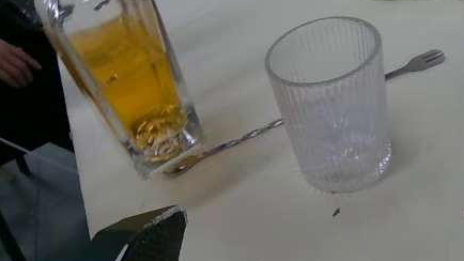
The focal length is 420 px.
Find the depth of the little yellow liquid @ [126, 60]. Use centimeters.
=> 24.9 centimetres.
Is the little yellow liquid @ [126, 60] more than 2 centimetres in width?
=> Yes.
Estimate the actual length of the little yellow liquid @ [126, 60]. Use centimeters.
=> I'd guess 8.9 centimetres.
